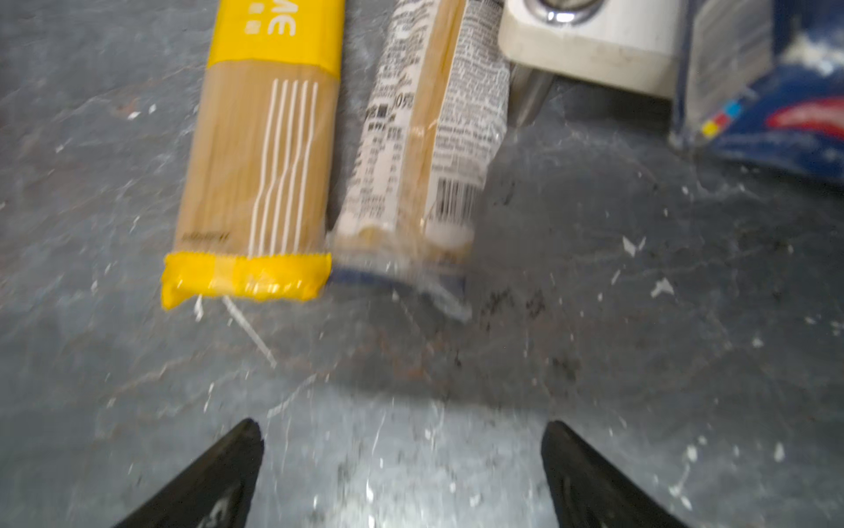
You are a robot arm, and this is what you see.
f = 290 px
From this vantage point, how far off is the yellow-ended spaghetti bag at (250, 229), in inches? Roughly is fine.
Approximately 6 in.
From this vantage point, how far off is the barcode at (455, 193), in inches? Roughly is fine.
Approximately 5 in.
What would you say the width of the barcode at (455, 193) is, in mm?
Probably around 19 mm.
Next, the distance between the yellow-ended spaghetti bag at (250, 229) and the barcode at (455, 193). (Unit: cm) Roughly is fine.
Roughly 10 cm in a straight line.
